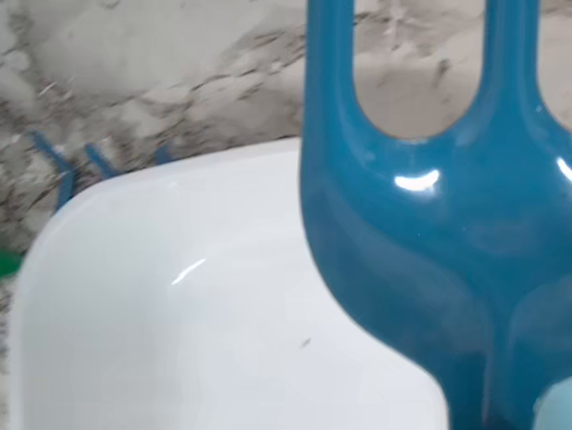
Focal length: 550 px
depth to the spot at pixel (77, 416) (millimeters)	243
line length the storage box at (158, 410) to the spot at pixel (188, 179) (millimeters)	116
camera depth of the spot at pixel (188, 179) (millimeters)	213
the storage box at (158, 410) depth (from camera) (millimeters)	276
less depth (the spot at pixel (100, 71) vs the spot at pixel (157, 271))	spot at pixel (157, 271)
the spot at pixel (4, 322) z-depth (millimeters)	330
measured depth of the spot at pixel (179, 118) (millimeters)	303
